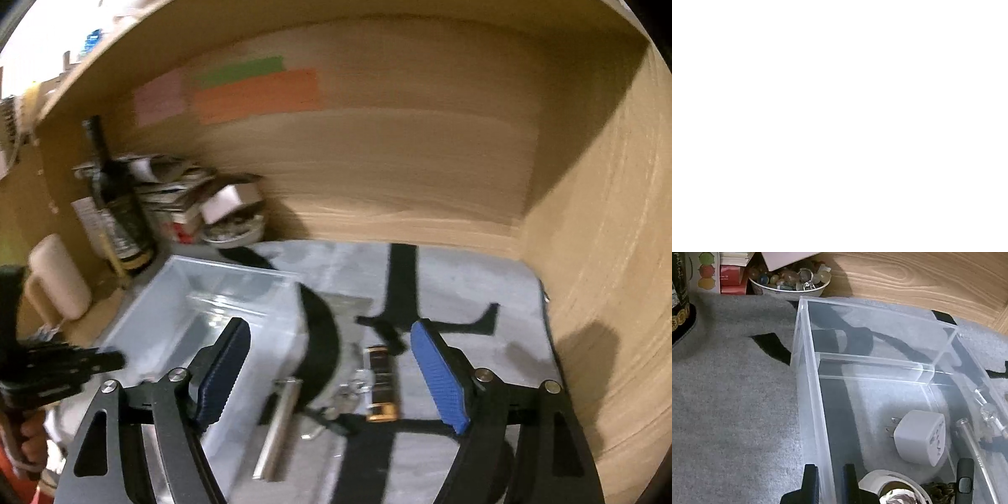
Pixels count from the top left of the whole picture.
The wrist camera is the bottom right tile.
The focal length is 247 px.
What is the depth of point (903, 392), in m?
0.250
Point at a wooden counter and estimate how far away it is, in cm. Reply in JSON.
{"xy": [911, 256], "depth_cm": 33.4}
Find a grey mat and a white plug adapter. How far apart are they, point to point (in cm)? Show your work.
Grey mat: at (711, 432), depth ≈ 17.8 cm
White plug adapter: at (921, 437), depth ≈ 16.7 cm
Gap in the image plane ≈ 16.0 cm
Depth gap = 17.8 - 16.7 = 1.1 cm
Total distance = sqrt(gap in the image plane^2 + depth gap^2) = sqrt(16.0^2 + 1.1^2) = 16.0 cm
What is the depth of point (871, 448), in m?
0.203
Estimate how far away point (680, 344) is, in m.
0.191
